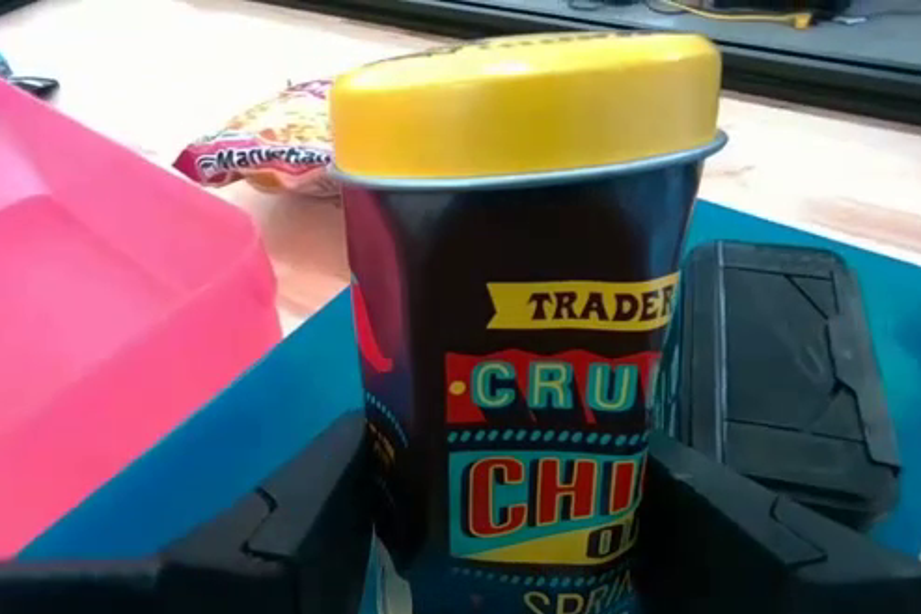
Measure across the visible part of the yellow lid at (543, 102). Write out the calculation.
Real size ≈ 4.2 cm
Endpoints: (330, 120), (719, 88)
Size in pixels = √((719 - 330)² + (120 - 88)²) = 390 px
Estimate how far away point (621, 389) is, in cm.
7.1
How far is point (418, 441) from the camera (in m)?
0.08
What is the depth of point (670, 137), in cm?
6.2
